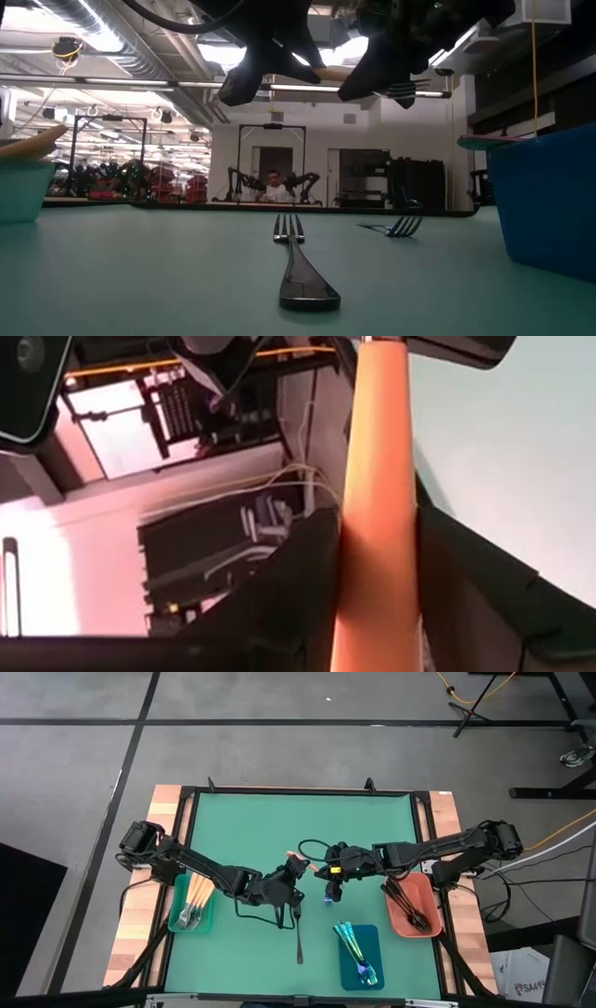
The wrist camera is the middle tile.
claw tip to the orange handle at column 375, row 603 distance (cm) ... 2.2
